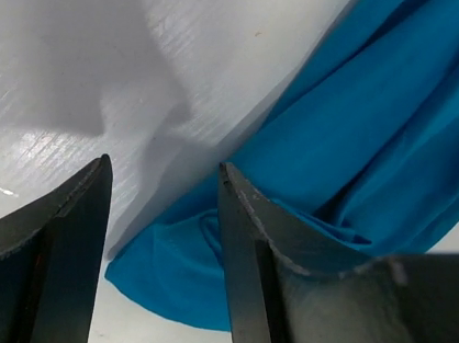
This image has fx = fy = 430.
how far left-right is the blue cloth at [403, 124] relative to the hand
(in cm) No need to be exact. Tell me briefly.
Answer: Just about 11 cm right.
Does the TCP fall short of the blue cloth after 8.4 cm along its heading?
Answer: No.
